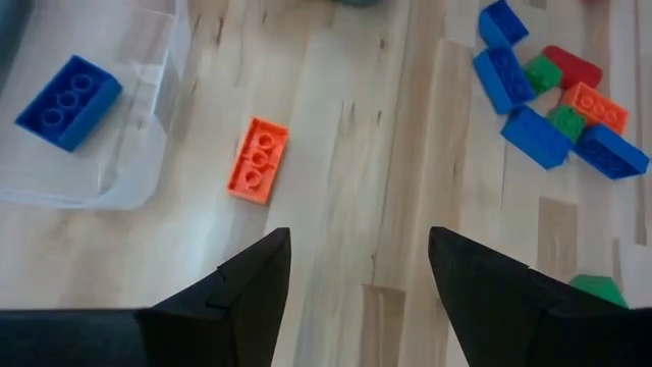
Q: I'm curious how wide the lone orange plate near 257,160 is. Measure in centimetres. A rough figure will do. Don't use digits.
A: three centimetres
Q: How far does the lone orange plate near 257,160 extend at its longest? Measure in centimetres. A rough figure will do. Don't use digits.
A: seven centimetres
Q: What distance separates the lone orange plate near 257,160 from the camera? Measure in centimetres. A rough figure will do. Don't use digits.
A: twenty-seven centimetres
